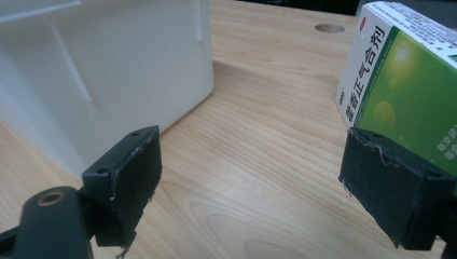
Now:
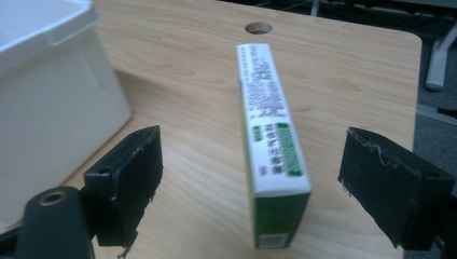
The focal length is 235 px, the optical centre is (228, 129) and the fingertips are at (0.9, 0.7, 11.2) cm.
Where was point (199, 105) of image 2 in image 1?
[286, 87]
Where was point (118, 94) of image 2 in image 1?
[209, 61]
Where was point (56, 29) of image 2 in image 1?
out of view
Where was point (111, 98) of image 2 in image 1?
[204, 63]
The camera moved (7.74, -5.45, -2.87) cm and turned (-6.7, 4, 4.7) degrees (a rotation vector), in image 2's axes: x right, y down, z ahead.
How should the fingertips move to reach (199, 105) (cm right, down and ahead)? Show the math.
Same point in image 1: (286, 87)
Lens distortion: small
With the camera's turn undone = (286, 87) rotated by (6.7, -4, -4.7) degrees = (265, 55)
Parallax in x = 265 - 199 = 66 px
Pixels from centre = 265 - 228 = 37 px
Depth = (focal length · move right - pixels from centre · move ahead) / parallax = (235 · 7.74 - 37 · (-2.87)) / 66 = (1818.9 - (-106.19)) / 66 = 1925.09 / 66 = 29.2 cm
Right of the camera = (x - centre x) · depth / focal length = (199 - 228) · 29.2 / 235 = -3.6 cm
Down from the camera = (y - centre y) · depth / focal length = (105 - 129) · 29.2 / 235 = -3.0 cm
From the fingertips = (right, down, depth) - fingertips = (-3.6, -3.0, 29.2) - (0.9, 0.7, 11.2) = (-4.5, -3.7, 18.0) cm
Between the fingers? no
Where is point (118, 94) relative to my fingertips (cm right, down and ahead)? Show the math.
Same point in image 1: (209, 61)
Lens distortion: small
With the camera's turn undone = (209, 61) rotated by (6.7, -4, -4.7) degrees = (184, 32)
Parallax in x = 184 - 118 = 66 px
Pixels from centre = 184 - 228 = -44 px
Depth = (focal length · move right - pixels from centre · move ahead) / parallax = (235 · 7.74 - (-44) · (-2.87)) / 66 = (1818.9 - 126.28) / 66 = 1692.62 / 66 = 25.6 cm
Right of the camera = (x - centre x) · depth / focal length = (118 - 228) · 25.6 / 235 = -12.0 cm
Down from the camera = (y - centre y) · depth / focal length = (94 - 129) · 25.6 / 235 = -3.8 cm
From the fingertips = (right, down, depth) - fingertips = (-12.0, -3.8, 25.6) - (0.9, 0.7, 11.2) = (-12.9, -4.5, 14.4) cm
Between the fingers? no
